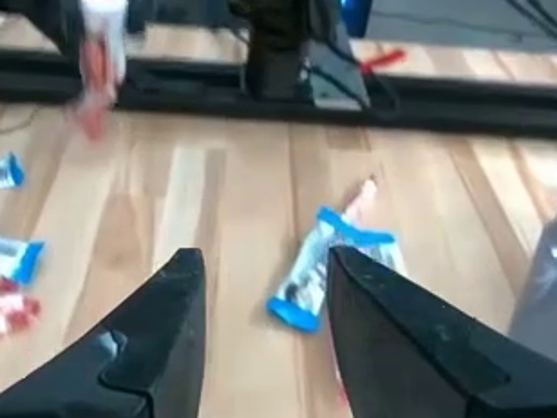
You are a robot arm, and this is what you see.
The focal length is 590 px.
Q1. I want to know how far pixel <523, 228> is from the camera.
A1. roughly 0.459m

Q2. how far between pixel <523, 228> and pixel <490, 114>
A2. roughly 0.136m

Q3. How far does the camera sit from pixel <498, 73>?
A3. roughly 0.636m

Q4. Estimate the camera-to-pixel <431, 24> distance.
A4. roughly 2.729m

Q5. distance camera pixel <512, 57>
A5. roughly 0.674m

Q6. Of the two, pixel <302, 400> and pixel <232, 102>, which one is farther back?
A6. pixel <232, 102>

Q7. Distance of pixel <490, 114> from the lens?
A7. roughly 0.550m

